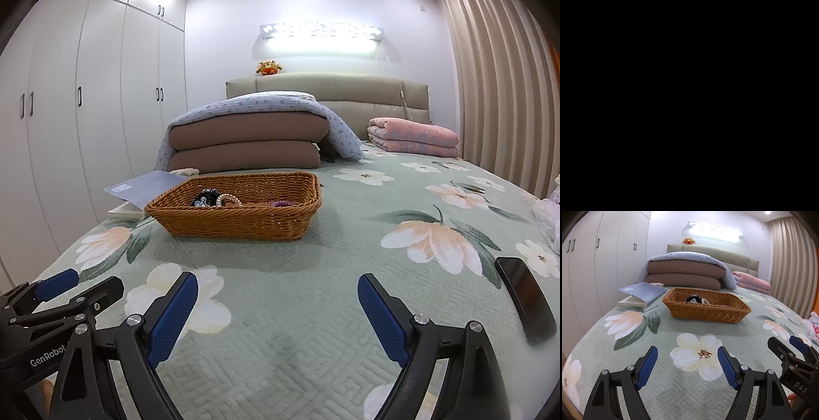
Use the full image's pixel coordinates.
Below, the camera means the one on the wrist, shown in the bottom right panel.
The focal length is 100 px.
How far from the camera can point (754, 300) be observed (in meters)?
0.67

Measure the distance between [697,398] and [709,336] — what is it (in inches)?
6.41

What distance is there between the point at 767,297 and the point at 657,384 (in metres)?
1.39

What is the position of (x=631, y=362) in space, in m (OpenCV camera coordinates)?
(-0.115, 0.084, 0.162)

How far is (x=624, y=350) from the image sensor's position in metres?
0.18

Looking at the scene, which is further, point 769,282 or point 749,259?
point 769,282

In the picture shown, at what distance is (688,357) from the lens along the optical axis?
193mm

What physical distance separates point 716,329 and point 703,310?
66 millimetres

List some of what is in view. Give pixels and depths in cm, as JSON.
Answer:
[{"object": "brown woven wicker basket", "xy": [706, 309], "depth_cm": 26.6}]

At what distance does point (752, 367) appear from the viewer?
167 millimetres

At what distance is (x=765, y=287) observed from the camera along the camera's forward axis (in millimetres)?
1130

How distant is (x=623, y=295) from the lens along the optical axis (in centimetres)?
121.5

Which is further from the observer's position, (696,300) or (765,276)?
(765,276)

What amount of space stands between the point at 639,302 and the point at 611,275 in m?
1.03

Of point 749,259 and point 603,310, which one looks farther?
point 749,259

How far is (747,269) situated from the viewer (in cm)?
153.1

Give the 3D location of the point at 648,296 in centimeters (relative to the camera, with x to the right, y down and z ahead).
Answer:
(-18.3, -11.1, 41.6)

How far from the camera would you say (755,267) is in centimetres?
148.9
